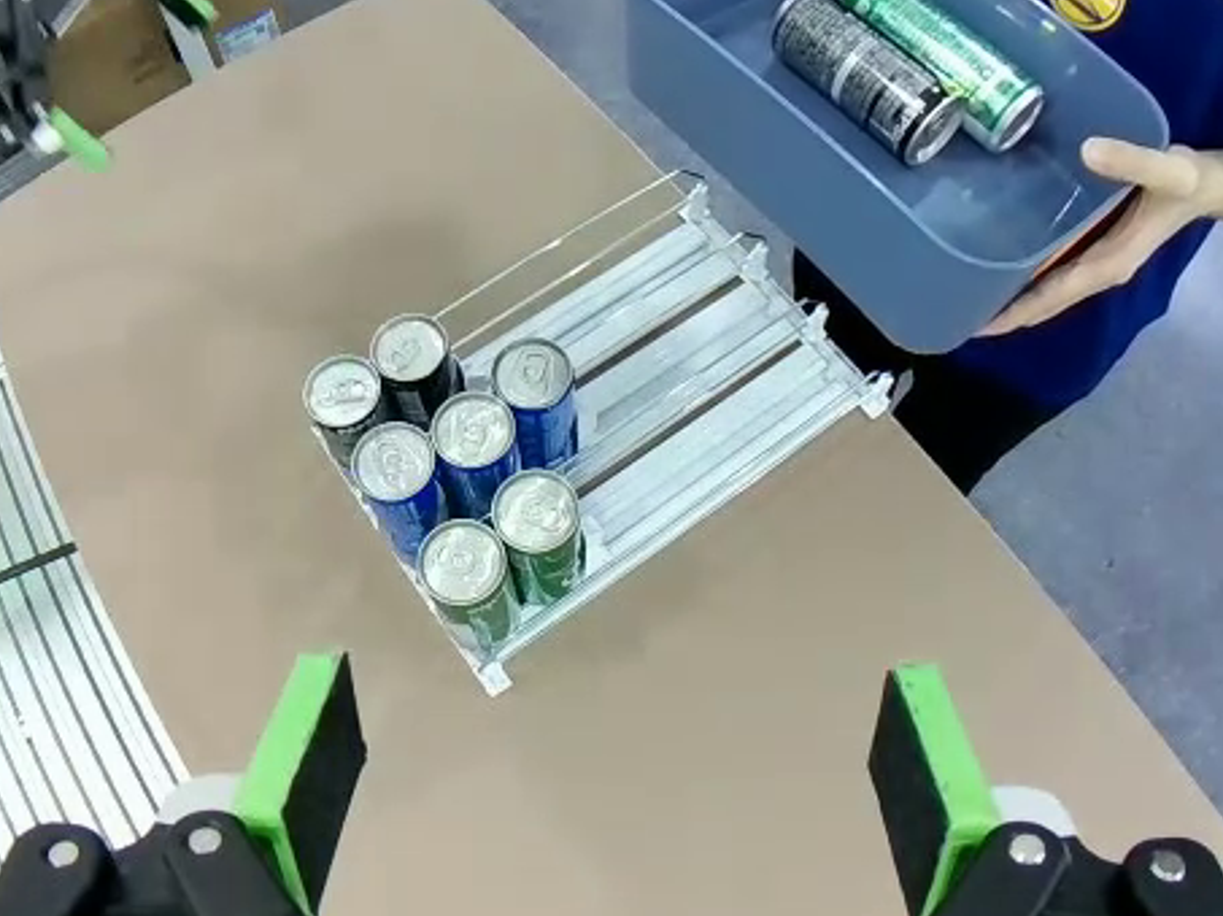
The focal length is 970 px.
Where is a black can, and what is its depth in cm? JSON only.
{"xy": [419, 368], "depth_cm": 62.6}
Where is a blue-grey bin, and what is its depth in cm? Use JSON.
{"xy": [930, 247], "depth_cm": 44.3}
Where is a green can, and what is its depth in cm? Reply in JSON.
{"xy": [1000, 98], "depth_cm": 50.1}
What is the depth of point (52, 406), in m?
0.753
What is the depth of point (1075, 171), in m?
0.532
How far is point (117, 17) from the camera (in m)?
1.727
